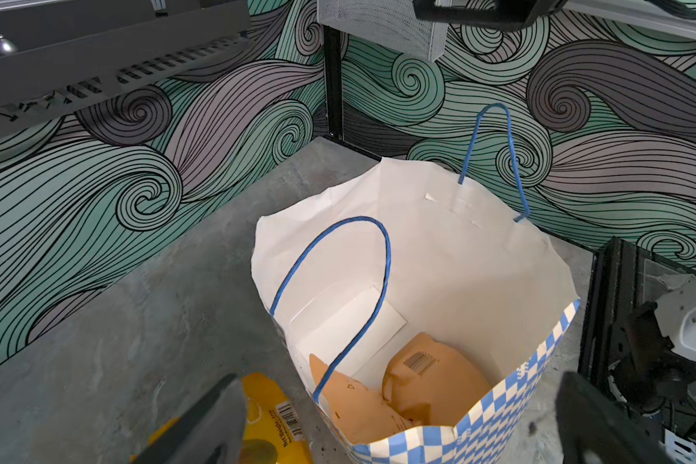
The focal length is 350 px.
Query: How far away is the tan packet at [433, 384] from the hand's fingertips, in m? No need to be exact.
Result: Looks like 0.41 m.
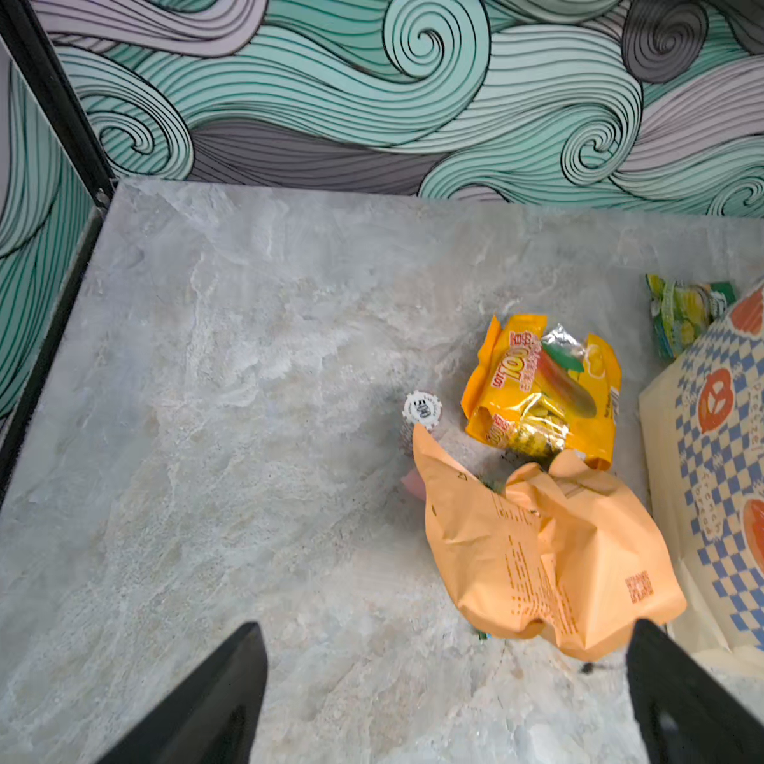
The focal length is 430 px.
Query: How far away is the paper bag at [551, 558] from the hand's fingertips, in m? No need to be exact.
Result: Looks like 0.31 m.
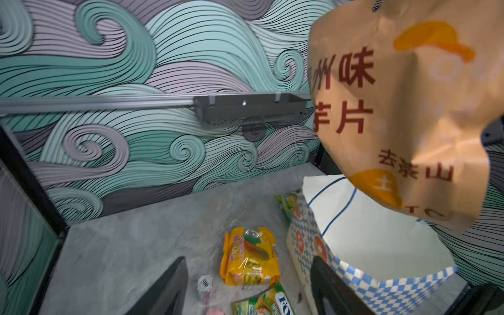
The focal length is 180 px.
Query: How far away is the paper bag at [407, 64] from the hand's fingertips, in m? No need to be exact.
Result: Looks like 0.14 m.
